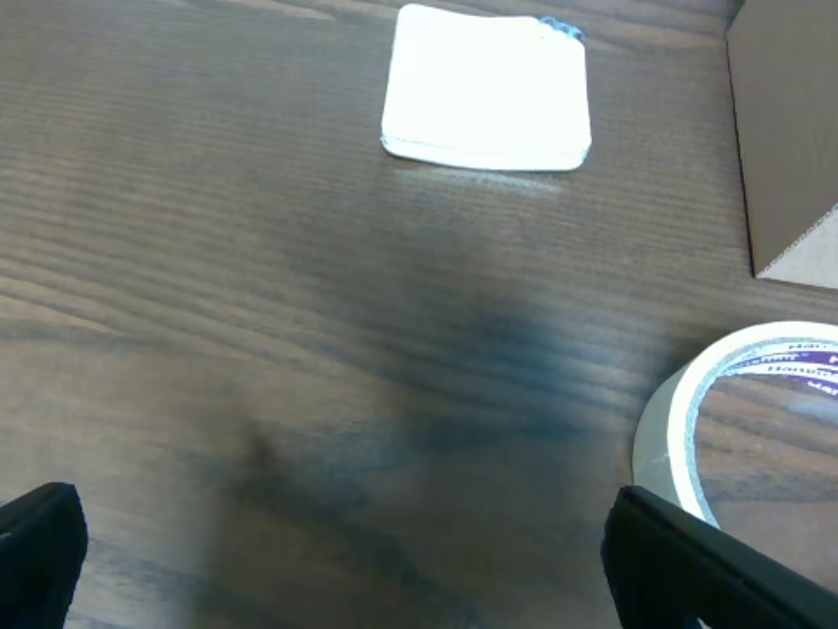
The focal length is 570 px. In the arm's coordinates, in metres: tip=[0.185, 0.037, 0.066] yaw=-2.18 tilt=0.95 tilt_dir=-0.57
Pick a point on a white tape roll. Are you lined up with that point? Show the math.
White tape roll: pixel (830, 357)
Going straight down, the gripper lands at: (349, 558)
Gap right in the image ~ 0.141 m
Gap up in the image ~ 0.053 m
Image right, in the arm's axes = (cos(yaw), sin(yaw)) = (cos(-2.18), sin(-2.18)) = (-0.572, -0.820)
Image up, in the arm's axes = (-sin(yaw), cos(yaw)) = (0.820, -0.572)
Move = gap right * image right + gap up * image up = 0.141 * (-0.572, -0.820) + 0.053 * (0.820, -0.572) = (-0.037, -0.146) m
Goal = tip + move = (0.185, 0.037) + (-0.037, -0.146) = (0.148, -0.109) m
Length of the move = sqrt((-0.037)**2 + (-0.146)**2) = 0.151 m
Lined up (within 0.02 m)? 0.151 >= 0.02, so no
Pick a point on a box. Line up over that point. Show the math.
Box: pixel (810, 46)
Going straight down, the gripper lands at: (349, 558)
Gap right in the image ~ 0.159 m
Gap up in the image ~ 0.160 m
Image right, in the arm's axes = (cos(yaw), sin(yaw)) = (cos(-2.18), sin(-2.18)) = (-0.572, -0.820)
Image up, in the arm's axes = (-sin(yaw), cos(yaw)) = (0.820, -0.572)
Move = gap right * image right + gap up * image up = 0.159 * (-0.572, -0.820) + 0.160 * (0.820, -0.572) = (0.040, -0.222) m
Goal = tip + move = (0.185, 0.037) + (0.040, -0.222) = (0.225, -0.185) m
Length of the move = sqrt(0.040**2 + (-0.222)**2) = 0.226 m
Lined up before the move (within 0.02 m)? 0.226 >= 0.02, so no
